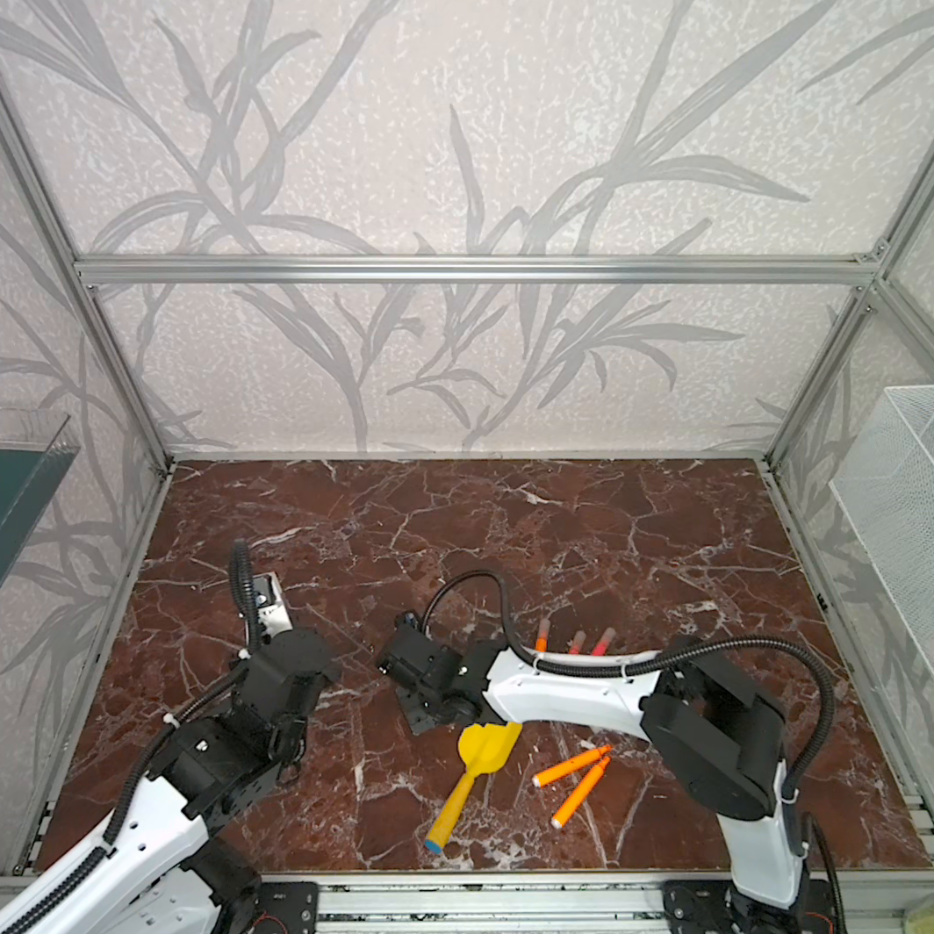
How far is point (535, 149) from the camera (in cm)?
86.4
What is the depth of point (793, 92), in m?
0.816
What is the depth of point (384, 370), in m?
1.140
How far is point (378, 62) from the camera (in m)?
0.783
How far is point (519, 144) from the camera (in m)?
0.856
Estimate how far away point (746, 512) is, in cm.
116.4
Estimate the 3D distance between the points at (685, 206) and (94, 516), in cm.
103.5
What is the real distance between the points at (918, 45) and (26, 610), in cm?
134.2
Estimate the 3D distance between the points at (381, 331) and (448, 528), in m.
0.353
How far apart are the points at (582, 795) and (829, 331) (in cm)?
84.4
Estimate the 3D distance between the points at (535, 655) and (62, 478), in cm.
58.7
